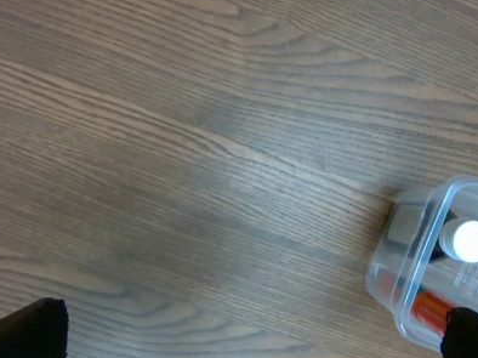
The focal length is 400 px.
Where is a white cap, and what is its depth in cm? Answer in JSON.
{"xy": [466, 234], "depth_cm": 27.4}
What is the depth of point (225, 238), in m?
0.369
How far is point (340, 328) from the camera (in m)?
0.382
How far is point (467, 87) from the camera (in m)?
0.398
